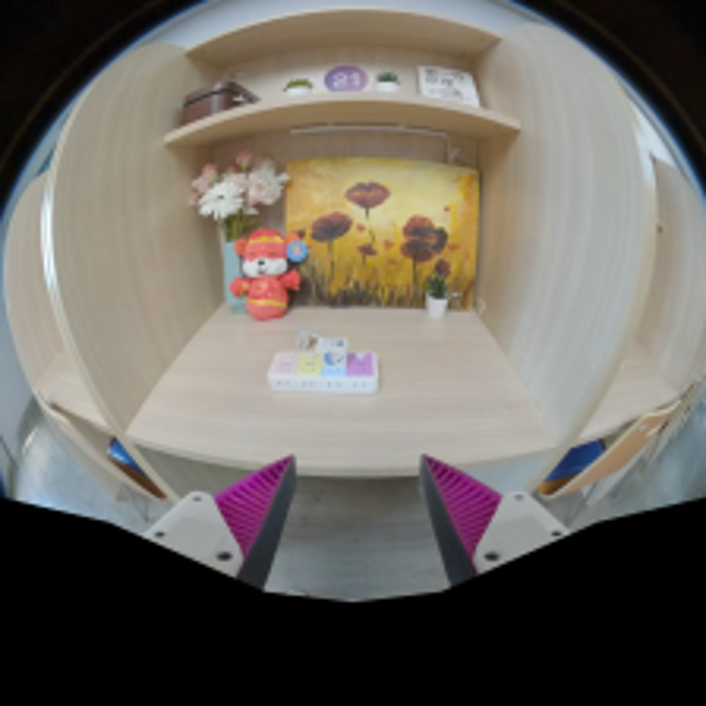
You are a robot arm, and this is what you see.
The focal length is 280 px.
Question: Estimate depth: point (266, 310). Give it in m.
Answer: Estimated at 0.733 m.

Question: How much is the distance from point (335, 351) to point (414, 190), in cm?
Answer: Around 49.6 cm, point to point.

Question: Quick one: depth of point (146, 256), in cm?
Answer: I'd estimate 46.7 cm.

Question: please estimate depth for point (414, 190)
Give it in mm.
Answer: Maybe 655 mm.

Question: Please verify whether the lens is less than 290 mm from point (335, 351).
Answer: No.

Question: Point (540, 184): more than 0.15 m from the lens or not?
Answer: Yes.

